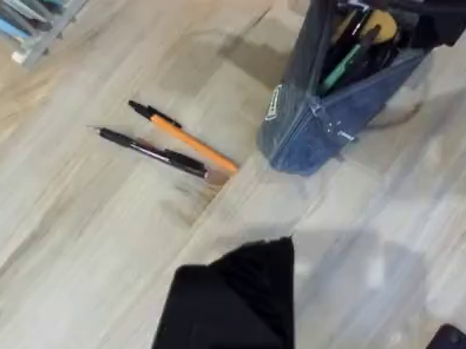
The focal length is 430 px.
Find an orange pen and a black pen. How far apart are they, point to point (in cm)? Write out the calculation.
Orange pen: pixel (161, 119), depth ≈ 48.2 cm
Black pen: pixel (176, 159), depth ≈ 48.0 cm
Gap across the image ≈ 4.9 cm
Depth gap = 48.2 - 48.0 = 0.2 cm
Distance = √(gap across the image² + depth gap²) = √(4.9² + 0.2²) = 4.9 cm
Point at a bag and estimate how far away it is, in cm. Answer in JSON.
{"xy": [313, 124], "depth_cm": 40.7}
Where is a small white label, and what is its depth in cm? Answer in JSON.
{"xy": [270, 117], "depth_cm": 45.3}
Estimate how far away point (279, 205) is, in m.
0.484
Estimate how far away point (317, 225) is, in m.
0.482
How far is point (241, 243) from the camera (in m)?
0.478
